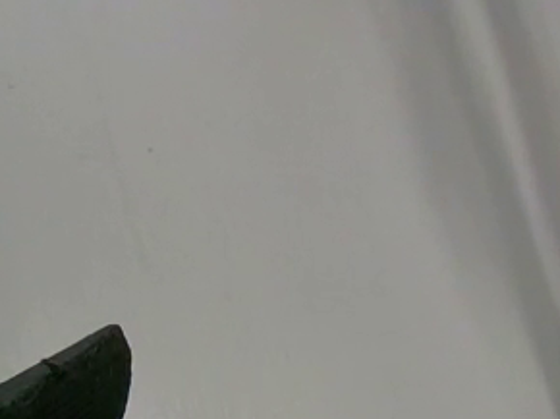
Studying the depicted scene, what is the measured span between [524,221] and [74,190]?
37.7cm

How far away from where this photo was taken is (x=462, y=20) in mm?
614

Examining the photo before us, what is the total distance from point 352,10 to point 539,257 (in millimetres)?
248

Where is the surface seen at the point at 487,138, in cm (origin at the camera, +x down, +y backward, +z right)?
(-5.8, -58.9, 16.4)

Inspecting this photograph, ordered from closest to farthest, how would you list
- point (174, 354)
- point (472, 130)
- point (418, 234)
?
point (174, 354) → point (418, 234) → point (472, 130)

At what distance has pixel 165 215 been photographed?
373 millimetres

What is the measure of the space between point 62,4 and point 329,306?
0.205m

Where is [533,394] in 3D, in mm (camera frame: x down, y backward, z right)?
(136, -537, 186)

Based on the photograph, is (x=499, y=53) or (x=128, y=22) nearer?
(x=128, y=22)

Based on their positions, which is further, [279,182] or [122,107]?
[279,182]

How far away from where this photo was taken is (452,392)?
47.6cm

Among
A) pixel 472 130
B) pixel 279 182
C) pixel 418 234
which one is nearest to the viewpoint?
pixel 279 182

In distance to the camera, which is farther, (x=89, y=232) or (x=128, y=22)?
(x=128, y=22)

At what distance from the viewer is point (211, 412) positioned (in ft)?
1.175

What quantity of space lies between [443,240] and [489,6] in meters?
0.252

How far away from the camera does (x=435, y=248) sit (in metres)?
0.506

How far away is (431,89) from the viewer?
555mm

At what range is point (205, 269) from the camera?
1.243 ft

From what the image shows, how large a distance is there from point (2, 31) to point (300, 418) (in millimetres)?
231

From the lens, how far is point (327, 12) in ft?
1.637

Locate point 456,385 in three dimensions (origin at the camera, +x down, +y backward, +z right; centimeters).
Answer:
(11.4, -48.1, 11.5)

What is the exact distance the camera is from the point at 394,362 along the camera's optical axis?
450 mm

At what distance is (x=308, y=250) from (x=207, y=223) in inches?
2.64
